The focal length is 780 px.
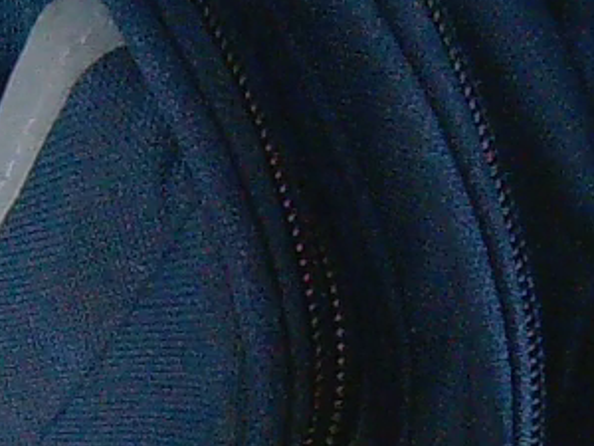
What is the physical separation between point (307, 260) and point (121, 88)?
3.0 cm

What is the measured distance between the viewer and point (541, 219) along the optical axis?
3.29 inches

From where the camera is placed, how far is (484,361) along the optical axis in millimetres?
79

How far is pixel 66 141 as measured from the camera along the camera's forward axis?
0.101m

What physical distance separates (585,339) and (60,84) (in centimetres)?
7.0

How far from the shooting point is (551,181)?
0.082 meters

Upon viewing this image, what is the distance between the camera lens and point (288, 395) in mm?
86

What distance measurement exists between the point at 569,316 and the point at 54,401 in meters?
0.069

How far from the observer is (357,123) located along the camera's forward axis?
86 mm

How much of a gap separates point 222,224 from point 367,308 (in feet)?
0.062

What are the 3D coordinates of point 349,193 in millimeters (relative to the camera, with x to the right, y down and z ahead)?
(6, -3, 88)

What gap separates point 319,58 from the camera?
8.7 centimetres

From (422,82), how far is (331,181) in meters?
0.015

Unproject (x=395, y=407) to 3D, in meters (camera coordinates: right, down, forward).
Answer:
(0.011, 0.021, 0.088)

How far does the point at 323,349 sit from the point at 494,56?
37mm

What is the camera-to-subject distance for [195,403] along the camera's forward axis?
0.093 metres

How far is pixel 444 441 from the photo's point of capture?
83mm

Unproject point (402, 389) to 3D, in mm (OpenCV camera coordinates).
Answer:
(12, 19, 88)

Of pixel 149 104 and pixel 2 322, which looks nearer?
pixel 149 104

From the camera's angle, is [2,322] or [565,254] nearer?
[565,254]

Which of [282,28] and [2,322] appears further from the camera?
[2,322]
